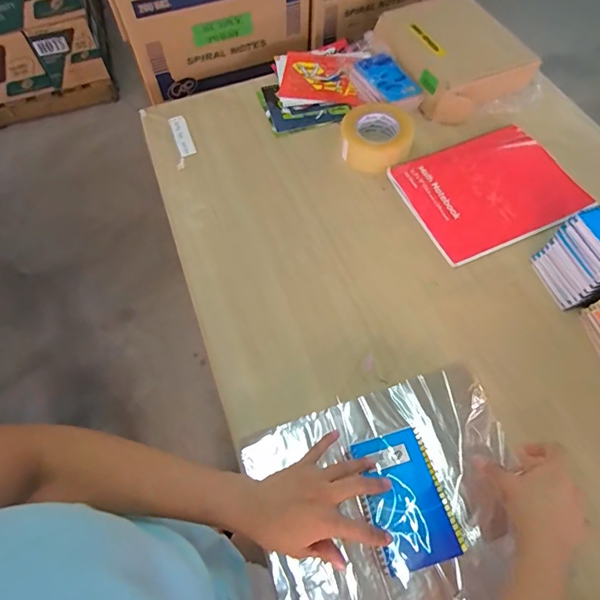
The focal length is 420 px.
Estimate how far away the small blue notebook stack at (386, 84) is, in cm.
84.9
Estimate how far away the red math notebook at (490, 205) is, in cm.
72.3
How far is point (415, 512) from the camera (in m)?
0.468
